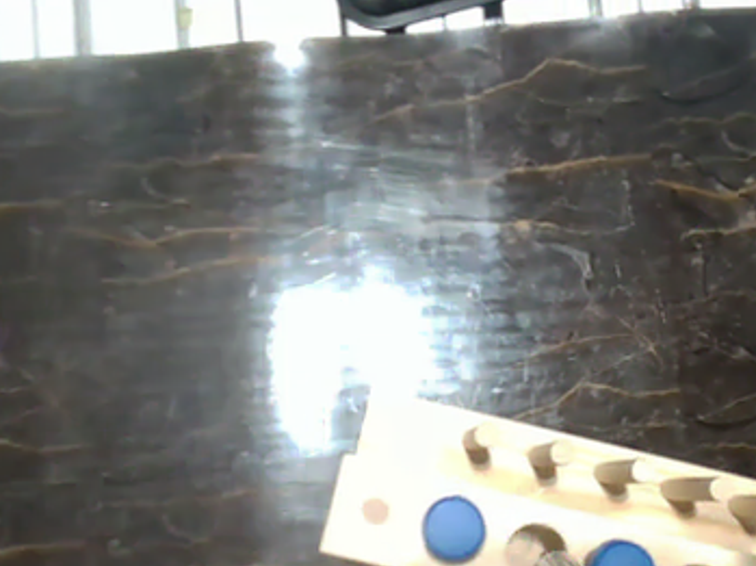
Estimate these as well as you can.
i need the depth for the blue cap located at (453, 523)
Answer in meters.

0.314 meters

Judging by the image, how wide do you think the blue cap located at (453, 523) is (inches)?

0.8 inches

